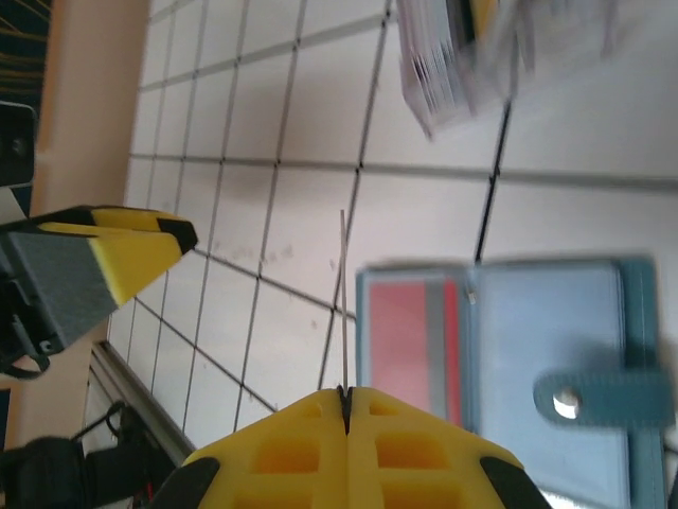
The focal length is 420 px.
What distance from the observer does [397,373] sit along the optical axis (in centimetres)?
23.8

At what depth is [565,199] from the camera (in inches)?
7.53

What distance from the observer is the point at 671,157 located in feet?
0.538

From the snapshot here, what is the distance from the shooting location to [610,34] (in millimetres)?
181

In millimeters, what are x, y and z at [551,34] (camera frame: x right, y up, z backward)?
(94, 99, -182)

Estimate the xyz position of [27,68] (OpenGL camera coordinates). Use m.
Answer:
(-0.455, 0.278, -0.606)

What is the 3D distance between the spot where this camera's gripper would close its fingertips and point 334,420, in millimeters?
20

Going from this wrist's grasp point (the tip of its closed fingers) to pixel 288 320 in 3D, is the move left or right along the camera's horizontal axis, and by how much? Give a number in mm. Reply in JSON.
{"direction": "left", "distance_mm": 42}

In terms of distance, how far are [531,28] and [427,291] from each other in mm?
133

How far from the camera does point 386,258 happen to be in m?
0.267

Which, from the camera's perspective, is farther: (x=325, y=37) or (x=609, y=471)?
(x=325, y=37)

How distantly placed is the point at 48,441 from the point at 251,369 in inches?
10.43

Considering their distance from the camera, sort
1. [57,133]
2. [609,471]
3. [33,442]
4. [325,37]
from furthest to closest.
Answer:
[57,133] > [33,442] > [325,37] > [609,471]

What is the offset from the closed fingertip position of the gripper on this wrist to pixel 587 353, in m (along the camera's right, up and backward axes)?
(0.105, -0.006, -0.085)

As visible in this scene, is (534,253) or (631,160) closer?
(631,160)

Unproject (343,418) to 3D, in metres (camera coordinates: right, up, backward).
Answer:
(0.001, -0.029, -0.075)

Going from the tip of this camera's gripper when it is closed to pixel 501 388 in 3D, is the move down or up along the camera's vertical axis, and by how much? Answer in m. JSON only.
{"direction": "down", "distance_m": 0.029}

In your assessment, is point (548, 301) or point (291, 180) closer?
point (548, 301)

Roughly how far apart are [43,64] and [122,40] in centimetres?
12.3

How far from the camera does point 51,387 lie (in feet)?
2.329

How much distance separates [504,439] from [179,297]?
395mm

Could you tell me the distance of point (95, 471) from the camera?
0.455 meters

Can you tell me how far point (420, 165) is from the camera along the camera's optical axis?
0.826ft

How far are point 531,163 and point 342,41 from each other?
180 mm

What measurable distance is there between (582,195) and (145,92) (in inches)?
24.72

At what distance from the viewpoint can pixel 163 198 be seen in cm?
54.1

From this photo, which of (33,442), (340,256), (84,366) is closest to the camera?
(340,256)
